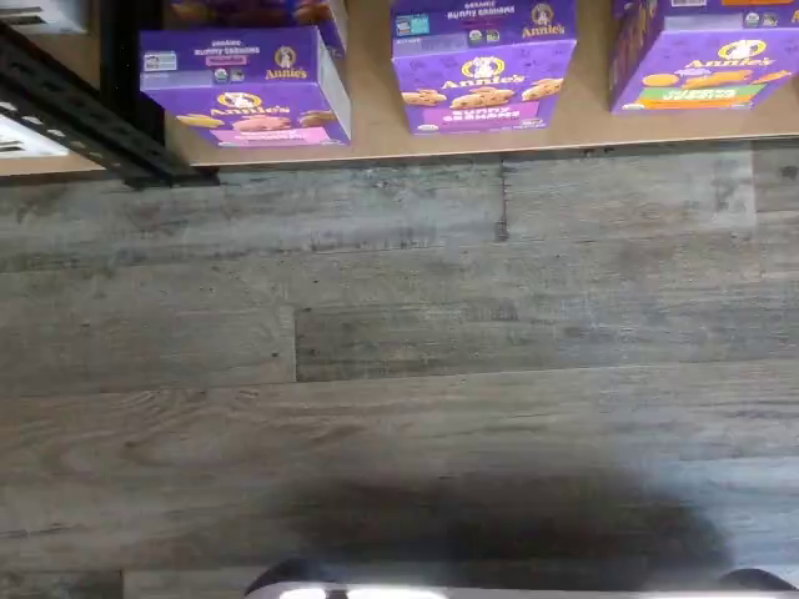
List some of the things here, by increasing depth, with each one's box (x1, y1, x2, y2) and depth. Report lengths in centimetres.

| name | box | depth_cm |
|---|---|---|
| purple snack box | [141, 27, 351, 147] | 58.1 |
| purple snack box | [392, 0, 577, 135] | 59.2 |
| purple snack box | [610, 0, 799, 114] | 60.1 |

